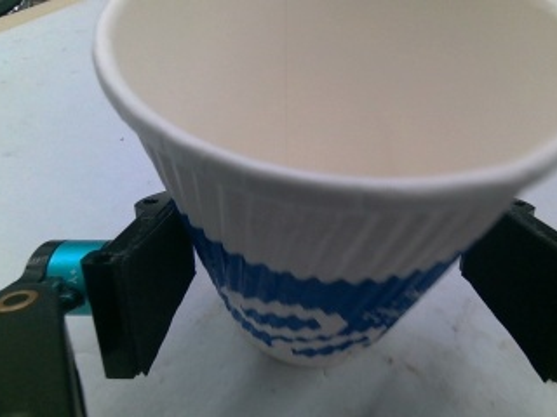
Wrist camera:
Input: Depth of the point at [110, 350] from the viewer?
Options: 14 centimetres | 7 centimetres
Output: 7 centimetres
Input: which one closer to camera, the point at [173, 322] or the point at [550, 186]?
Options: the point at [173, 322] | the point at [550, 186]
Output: the point at [173, 322]
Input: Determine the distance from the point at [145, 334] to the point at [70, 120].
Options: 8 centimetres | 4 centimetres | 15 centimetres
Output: 15 centimetres
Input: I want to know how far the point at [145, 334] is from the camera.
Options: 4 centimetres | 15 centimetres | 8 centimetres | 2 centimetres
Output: 8 centimetres
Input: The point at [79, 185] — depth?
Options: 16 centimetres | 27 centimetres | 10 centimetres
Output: 16 centimetres
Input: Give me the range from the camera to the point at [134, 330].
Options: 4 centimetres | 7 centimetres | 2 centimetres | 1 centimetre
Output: 7 centimetres
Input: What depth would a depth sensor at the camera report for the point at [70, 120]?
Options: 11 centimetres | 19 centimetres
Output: 19 centimetres
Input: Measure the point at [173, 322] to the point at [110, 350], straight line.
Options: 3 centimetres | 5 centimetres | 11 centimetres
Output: 5 centimetres
